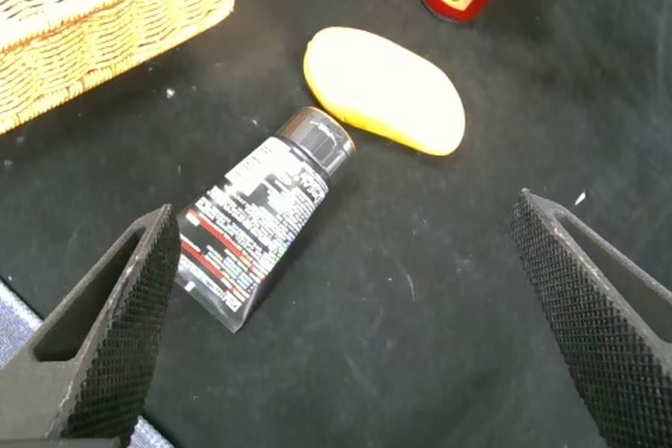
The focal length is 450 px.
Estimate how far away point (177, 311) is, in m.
0.25
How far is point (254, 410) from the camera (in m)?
0.25
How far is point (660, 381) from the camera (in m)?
0.07
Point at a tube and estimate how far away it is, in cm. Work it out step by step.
Pixel: (241, 224)
Edges: (193, 298), (315, 110)
Size in pixels = √((315 - 193)² + (298 - 110)²) = 224 px
Real size ≈ 13.0 cm
Depth = focal length · real size / size in pixels = 450 · 13.0 / 224 = 26.1 cm
